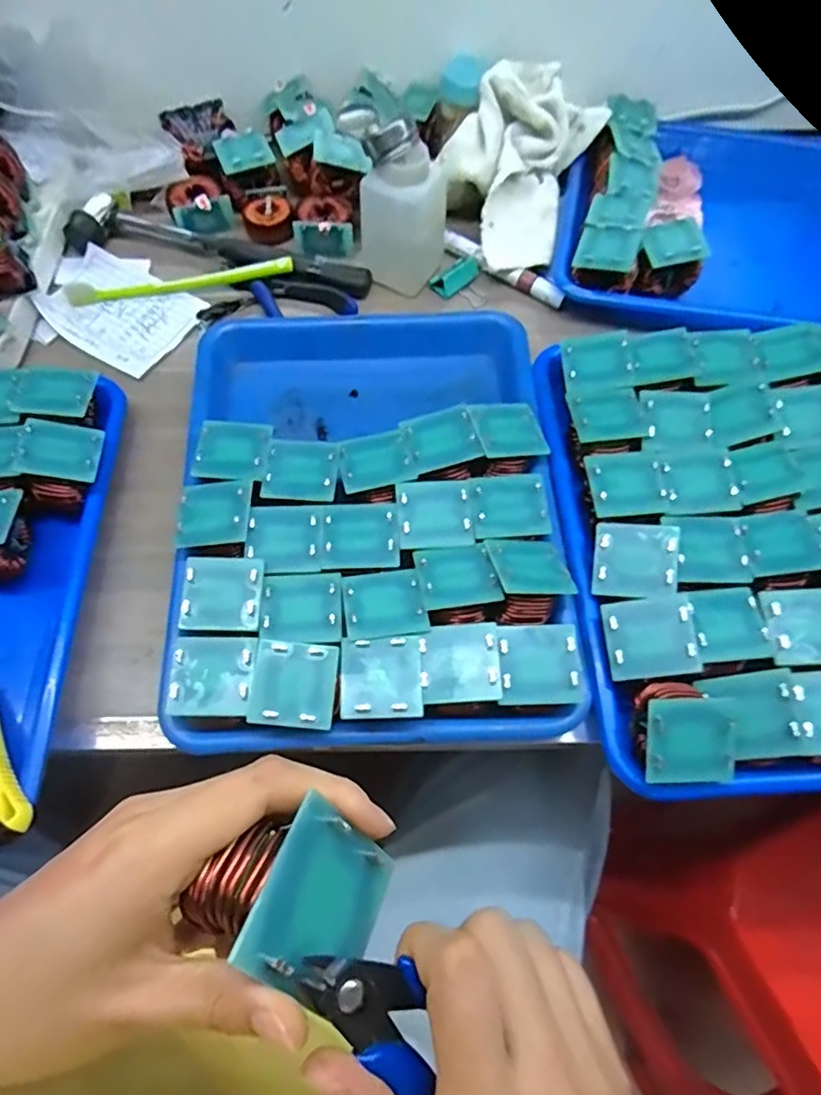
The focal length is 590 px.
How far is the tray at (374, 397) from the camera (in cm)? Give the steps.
Endpoints: (374, 316), (374, 748)
Real span: about 29.0 cm
Apparent span = 748 - 316 = 432 px
Depth = focal length * real span / apparent span = 590 * 29.0 / 432 = 39.6 cm
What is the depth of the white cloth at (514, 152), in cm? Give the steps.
Endpoints: (560, 65), (483, 255)
Real span: about 17.4 cm
Apparent span = sqrt((560 - 483)^2 + (255 - 65)^2) = 205 px
Depth = focal length * real span / apparent span = 590 * 17.4 / 205 = 50.1 cm
